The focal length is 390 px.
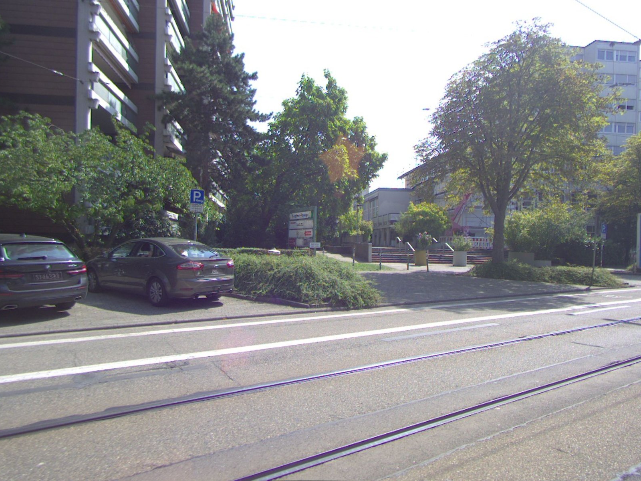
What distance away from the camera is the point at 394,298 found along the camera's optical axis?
423 inches

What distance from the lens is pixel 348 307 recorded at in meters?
9.50

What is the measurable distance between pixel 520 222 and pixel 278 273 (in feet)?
78.2

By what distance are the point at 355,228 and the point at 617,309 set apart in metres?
22.9

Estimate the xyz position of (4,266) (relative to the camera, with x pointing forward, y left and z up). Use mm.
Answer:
(6459, 5327, -418)

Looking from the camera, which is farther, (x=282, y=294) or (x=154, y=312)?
(x=282, y=294)

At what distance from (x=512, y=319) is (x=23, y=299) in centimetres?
919

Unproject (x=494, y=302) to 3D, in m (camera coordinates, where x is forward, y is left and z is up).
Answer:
(10.78, -4.67, -1.59)

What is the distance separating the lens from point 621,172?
103 ft

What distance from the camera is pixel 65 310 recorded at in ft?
24.8

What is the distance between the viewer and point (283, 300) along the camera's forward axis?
9555 mm

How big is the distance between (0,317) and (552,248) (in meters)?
35.6

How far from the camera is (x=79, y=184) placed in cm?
1338

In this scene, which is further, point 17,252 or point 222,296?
point 222,296

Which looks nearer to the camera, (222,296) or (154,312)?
(154,312)

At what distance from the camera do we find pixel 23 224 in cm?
1605

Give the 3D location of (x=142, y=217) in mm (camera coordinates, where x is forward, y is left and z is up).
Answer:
(16427, 7541, 960)

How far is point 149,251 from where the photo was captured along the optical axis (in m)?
9.25

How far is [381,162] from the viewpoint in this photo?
91.6 ft

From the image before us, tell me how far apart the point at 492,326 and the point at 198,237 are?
14.7 meters

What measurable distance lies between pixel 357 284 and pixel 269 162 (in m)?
16.2

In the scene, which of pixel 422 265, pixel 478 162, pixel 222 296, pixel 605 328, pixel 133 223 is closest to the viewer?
pixel 605 328

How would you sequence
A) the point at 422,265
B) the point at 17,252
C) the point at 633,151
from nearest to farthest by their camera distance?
the point at 17,252 < the point at 422,265 < the point at 633,151
